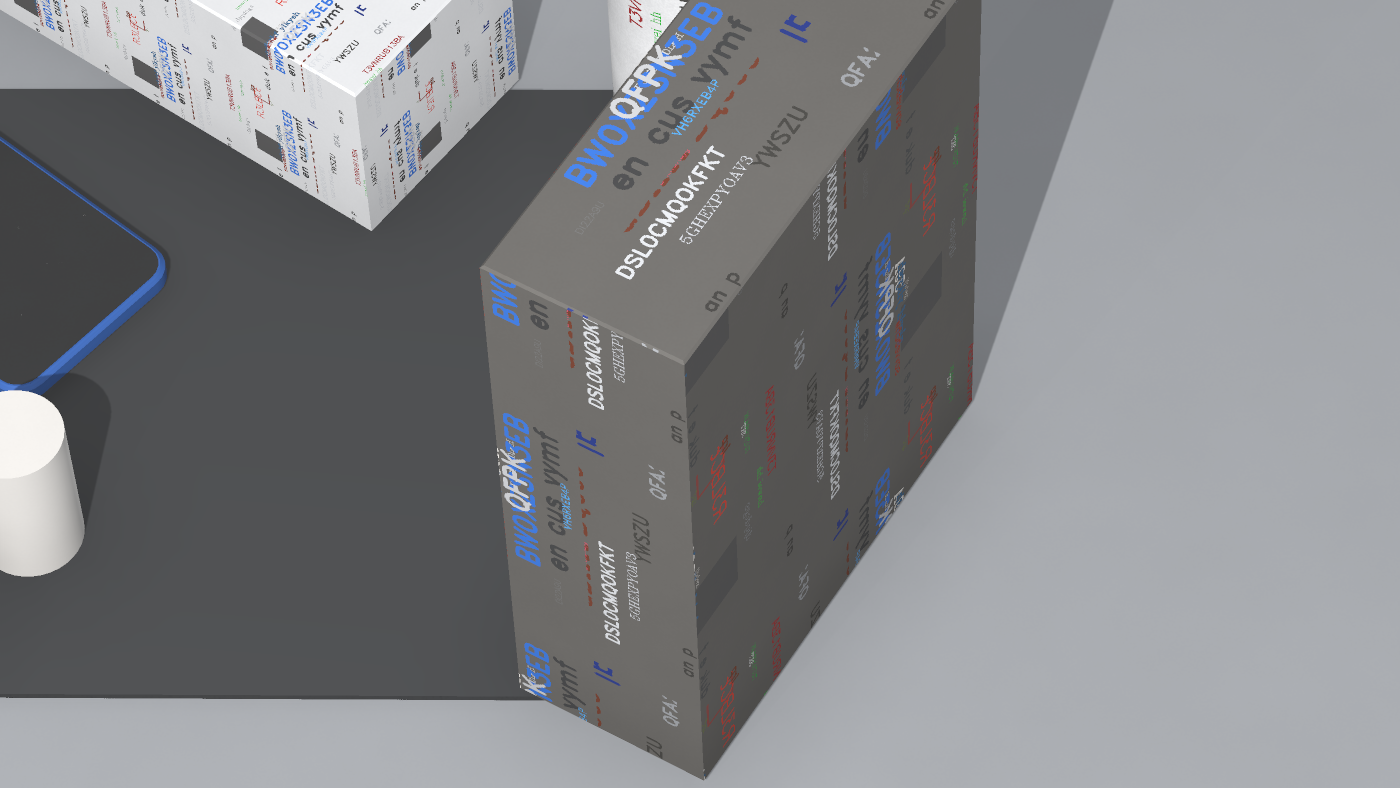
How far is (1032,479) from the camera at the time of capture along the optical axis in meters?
1.717

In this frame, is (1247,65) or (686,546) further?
(1247,65)

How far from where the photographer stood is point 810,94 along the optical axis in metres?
1.534

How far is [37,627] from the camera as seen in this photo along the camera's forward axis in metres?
1.692

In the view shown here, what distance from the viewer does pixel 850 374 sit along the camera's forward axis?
1612 mm

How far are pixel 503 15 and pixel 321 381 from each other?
0.135m

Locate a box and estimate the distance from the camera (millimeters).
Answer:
[730,351], 1510 millimeters

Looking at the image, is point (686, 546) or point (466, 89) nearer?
point (686, 546)

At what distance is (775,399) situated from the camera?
1.561 m

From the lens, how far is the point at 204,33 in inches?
69.09

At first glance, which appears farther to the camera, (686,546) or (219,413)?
(219,413)

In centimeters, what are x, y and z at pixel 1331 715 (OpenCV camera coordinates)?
(19.0, 9.7, 166.4)

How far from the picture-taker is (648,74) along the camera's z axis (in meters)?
1.539

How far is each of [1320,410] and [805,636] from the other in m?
0.182

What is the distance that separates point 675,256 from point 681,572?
0.109 meters

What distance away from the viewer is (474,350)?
1749 millimetres

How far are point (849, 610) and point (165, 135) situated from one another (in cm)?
28.9

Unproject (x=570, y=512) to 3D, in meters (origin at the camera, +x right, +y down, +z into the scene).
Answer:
(-0.037, 0.034, 1.576)
